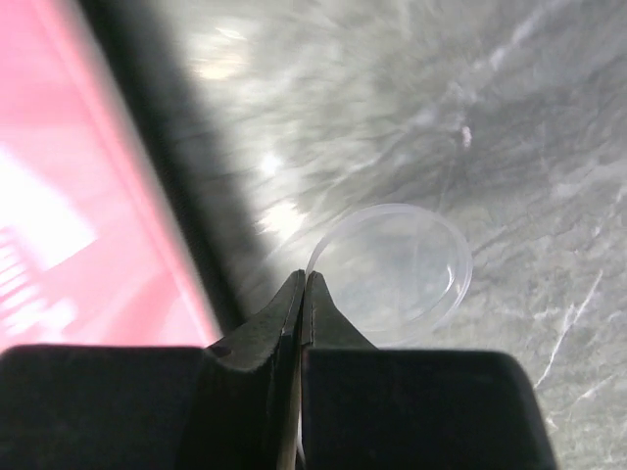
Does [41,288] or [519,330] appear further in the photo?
[519,330]

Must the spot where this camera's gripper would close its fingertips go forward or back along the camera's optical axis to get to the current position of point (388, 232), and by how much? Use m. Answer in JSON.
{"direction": "forward", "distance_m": 0.039}

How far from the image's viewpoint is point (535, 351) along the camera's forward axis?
0.212 metres

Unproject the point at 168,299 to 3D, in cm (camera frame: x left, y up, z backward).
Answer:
(7.2, -3.1, -18.0)

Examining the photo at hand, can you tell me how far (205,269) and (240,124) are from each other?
0.071 metres

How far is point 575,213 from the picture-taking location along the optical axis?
0.583ft

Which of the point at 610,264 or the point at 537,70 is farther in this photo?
the point at 610,264

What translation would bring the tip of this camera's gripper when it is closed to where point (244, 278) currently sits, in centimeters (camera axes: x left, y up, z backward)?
(3.6, -0.6, -5.7)

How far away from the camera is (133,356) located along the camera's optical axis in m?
0.033

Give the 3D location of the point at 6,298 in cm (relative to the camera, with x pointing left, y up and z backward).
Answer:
(15.3, -3.2, -18.5)

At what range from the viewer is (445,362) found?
0.033 meters

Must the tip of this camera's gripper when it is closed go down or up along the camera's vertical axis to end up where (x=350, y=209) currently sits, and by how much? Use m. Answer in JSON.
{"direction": "up", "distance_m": 0.030}

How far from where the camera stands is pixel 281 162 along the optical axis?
7.00 inches

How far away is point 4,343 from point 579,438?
0.335 metres

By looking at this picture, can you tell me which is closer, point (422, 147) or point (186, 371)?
point (186, 371)

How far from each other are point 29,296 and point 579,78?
26.3 cm

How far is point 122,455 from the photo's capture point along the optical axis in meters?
0.028

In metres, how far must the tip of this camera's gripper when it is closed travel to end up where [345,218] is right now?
0.049

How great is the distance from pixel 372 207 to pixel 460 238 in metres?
0.046

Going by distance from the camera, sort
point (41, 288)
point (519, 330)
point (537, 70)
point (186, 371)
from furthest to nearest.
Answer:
point (519, 330), point (41, 288), point (537, 70), point (186, 371)

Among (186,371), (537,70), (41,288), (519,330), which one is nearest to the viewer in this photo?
(186,371)

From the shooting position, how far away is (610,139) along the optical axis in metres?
0.163

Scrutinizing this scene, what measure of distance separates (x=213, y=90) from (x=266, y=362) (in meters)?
0.137

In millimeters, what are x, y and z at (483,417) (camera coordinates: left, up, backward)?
(-13, -14, -30)

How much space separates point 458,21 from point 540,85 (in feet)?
0.141

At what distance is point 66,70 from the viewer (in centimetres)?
13.5

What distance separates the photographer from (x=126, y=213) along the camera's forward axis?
0.163 m
